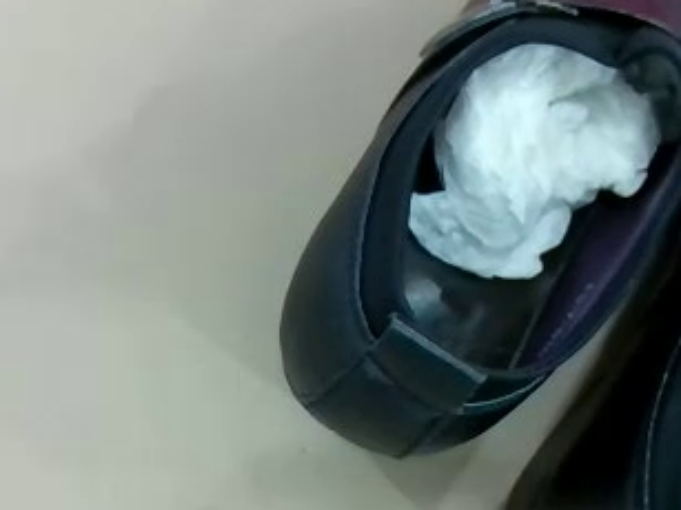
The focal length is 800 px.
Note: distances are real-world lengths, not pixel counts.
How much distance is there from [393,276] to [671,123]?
9.3 cm

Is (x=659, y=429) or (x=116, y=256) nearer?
(x=659, y=429)

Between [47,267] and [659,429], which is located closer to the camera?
[659,429]

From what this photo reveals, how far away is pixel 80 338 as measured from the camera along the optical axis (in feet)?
0.827

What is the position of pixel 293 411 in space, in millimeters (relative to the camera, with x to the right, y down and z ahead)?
(-15, 50, 258)

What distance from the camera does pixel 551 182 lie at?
21.3 centimetres

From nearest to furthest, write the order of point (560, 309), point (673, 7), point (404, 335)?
point (404, 335) < point (560, 309) < point (673, 7)

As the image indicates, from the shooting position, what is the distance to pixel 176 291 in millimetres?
260

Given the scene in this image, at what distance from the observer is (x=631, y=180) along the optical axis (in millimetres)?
210

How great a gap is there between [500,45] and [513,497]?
14.8cm

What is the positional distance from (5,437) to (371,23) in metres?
0.195

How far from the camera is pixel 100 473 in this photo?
0.800ft

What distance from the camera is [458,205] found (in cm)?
21.5

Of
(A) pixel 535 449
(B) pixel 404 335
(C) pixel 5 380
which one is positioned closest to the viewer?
(B) pixel 404 335

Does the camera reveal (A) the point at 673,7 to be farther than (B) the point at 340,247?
Yes

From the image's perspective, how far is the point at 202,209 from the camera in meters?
0.268

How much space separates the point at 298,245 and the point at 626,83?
11.9cm

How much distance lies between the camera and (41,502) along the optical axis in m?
0.238

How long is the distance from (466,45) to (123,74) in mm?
131

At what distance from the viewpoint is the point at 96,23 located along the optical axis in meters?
0.277

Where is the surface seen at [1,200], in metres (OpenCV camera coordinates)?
(-0.115, -0.020, 0.258)

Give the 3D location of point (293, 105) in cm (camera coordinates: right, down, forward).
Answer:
(-1.6, -5.3, 28.1)

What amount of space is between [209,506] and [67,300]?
81mm
